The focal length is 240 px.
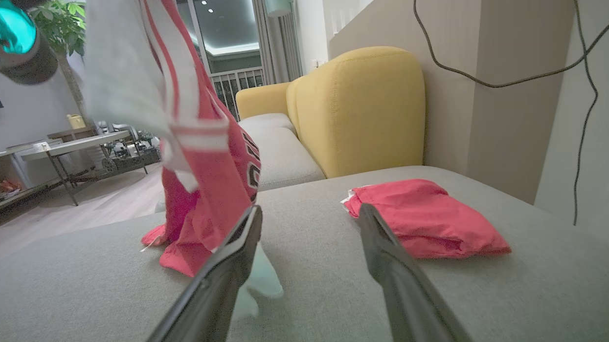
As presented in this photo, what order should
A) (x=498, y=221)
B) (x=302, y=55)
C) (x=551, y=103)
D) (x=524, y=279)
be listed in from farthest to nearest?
(x=302, y=55) > (x=551, y=103) > (x=498, y=221) > (x=524, y=279)

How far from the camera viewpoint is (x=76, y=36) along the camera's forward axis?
2803 millimetres

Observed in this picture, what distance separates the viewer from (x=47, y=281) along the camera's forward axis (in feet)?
1.149

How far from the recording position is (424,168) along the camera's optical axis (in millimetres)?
618

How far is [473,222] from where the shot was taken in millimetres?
312

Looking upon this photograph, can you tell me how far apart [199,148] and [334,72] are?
643mm

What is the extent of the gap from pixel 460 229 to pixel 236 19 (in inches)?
174.57

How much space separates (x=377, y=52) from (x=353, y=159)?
311 millimetres

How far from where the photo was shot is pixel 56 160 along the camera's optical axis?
240.8cm

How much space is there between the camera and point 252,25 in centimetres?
385.1

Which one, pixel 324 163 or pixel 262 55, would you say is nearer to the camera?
pixel 324 163

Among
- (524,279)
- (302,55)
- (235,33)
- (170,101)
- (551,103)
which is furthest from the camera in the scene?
(235,33)

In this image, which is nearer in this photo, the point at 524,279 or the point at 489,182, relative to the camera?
the point at 524,279

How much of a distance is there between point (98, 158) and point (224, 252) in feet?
13.084

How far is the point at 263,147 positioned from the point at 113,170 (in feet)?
8.142

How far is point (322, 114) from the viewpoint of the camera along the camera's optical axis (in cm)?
78.5

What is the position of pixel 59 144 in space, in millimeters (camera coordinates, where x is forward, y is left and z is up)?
(2252, 2329, 258)

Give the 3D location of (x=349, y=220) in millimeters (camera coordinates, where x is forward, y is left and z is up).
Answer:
(395, -75, -83)

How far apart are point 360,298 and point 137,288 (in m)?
0.293

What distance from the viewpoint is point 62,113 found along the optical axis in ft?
9.597

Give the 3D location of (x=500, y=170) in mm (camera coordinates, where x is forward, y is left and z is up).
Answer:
(651, -541, 1)

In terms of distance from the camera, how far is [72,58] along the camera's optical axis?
3048 millimetres

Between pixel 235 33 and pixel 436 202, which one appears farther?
pixel 235 33
